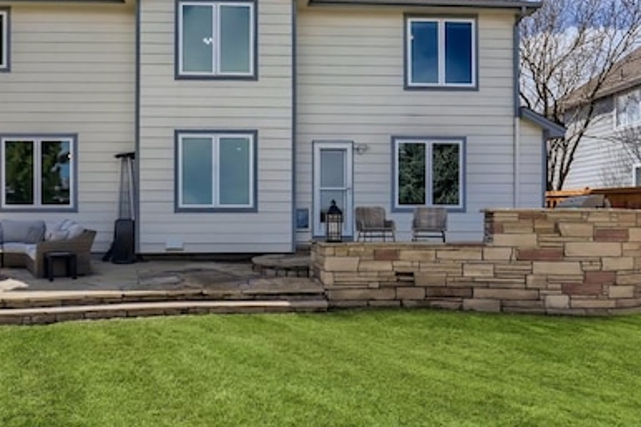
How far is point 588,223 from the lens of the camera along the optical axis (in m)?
7.19

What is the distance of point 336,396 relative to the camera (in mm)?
4001

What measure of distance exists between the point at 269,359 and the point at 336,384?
0.78 meters

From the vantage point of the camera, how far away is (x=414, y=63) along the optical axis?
12.0 metres

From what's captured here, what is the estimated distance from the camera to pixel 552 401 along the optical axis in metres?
4.13

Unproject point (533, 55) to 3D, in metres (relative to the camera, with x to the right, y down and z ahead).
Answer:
(7.57, -5.67, 19.79)

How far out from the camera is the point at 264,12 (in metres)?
10.8

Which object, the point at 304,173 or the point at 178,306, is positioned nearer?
the point at 178,306

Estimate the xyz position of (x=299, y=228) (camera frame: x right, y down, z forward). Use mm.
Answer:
(-497, 332, 11405)

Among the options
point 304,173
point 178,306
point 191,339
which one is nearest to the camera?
point 191,339

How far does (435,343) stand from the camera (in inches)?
218

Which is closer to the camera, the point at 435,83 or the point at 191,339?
the point at 191,339

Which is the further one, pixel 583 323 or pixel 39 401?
pixel 583 323

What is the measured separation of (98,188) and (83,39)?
3.21 meters

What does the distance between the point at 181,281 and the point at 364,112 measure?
244 inches

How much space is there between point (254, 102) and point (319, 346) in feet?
22.2

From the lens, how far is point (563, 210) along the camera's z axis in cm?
730

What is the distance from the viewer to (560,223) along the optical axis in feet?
23.4

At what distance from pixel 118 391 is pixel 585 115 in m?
19.1

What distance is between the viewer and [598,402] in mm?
4145

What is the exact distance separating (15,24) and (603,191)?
1482 cm

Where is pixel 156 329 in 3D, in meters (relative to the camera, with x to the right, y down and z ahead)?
(-1.78, 1.26, 5.44)

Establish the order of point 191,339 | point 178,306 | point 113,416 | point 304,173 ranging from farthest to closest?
point 304,173 > point 178,306 > point 191,339 > point 113,416
